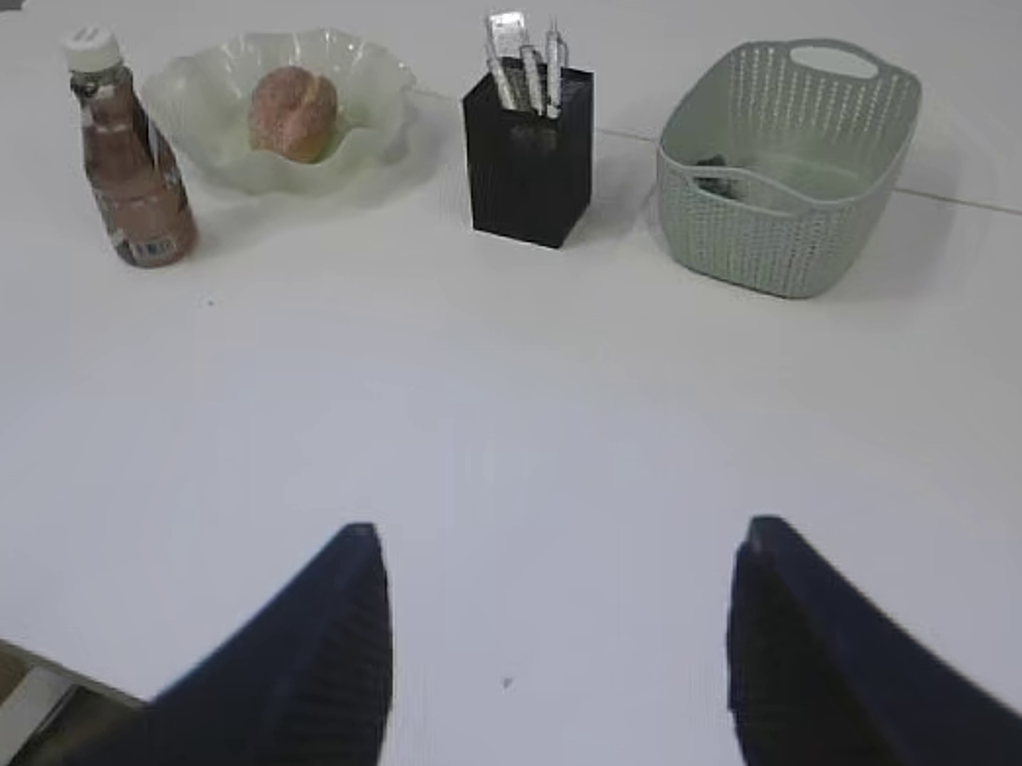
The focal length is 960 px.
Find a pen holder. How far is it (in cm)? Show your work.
Location: (530, 163)
Edge pixels: (468, 158), (591, 158)
Apparent span = 591 - 468 = 123 px
Actual span: about 9.2 cm
Distance from the camera = focal length * actual span / apparent span = 960 * 9.2 / 123 = 71.8 cm
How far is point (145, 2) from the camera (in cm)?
103.0
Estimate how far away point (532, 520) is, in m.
0.527
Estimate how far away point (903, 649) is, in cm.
8.7
